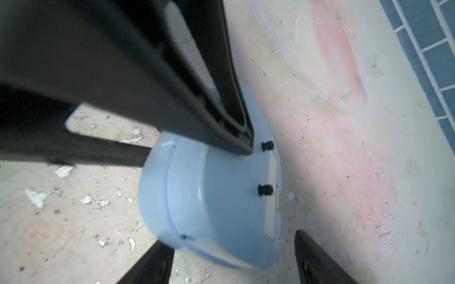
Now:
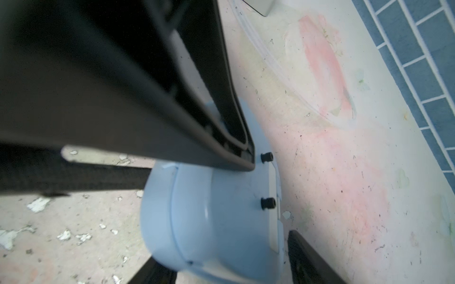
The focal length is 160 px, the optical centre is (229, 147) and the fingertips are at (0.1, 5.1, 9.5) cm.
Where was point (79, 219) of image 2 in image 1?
[98, 187]
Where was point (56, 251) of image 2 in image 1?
[80, 213]
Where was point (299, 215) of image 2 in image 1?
[303, 197]
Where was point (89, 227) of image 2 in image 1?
[107, 194]
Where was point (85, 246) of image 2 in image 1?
[104, 211]
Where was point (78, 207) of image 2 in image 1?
[98, 176]
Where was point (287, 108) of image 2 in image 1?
[295, 91]
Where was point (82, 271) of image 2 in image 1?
[102, 232]
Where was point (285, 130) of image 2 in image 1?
[292, 114]
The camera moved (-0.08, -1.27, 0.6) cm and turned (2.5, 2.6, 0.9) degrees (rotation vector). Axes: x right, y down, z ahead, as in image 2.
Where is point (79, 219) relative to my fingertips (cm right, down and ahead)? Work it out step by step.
Same point in image 1: (98, 187)
Lens distortion: small
Without the rotation = (98, 187) rotated by (-2.5, -2.6, -0.9) degrees = (84, 199)
Disparity in y = 199 - 219 = -20 px
Pixels from centre = 199 - 147 = 52 px
Depth = (focal length * move down - pixels from centre * move ahead) / disparity = (160 * (-1.27) - 52 * 0.6) / (-20) = (-203.2 - 31.2) / (-20) = -234.4 / (-20) = 11.7 cm
Right of the camera ~ -11.0 cm
Down from the camera ~ 5.0 cm
Offset = (right, down, depth) - fingertips = (-11.0, 5.0, 11.7) - (0.1, 5.1, 9.5) = (-11.1, -0.1, 2.2) cm
Between the fingers? no
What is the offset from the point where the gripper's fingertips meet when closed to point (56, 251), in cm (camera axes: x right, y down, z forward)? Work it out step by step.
Same point in image 1: (80, 213)
Lens distortion: small
Without the rotation = (80, 213) rotated by (-2.5, -2.6, -0.9) degrees = (64, 227)
Disparity in y = 227 - 251 = -24 px
Pixels from centre = 227 - 147 = 80 px
Depth = (focal length * move down - pixels from centre * move ahead) / disparity = (160 * (-1.27) - 80 * 0.6) / (-24) = (-203.2 - 48) / (-24) = -251.2 / (-24) = 10.5 cm
Right of the camera ~ -11.4 cm
Down from the camera ~ 6.4 cm
Offset = (right, down, depth) - fingertips = (-11.4, 6.4, 10.5) - (0.1, 5.1, 9.5) = (-11.5, 1.3, 1.0) cm
Between the fingers? no
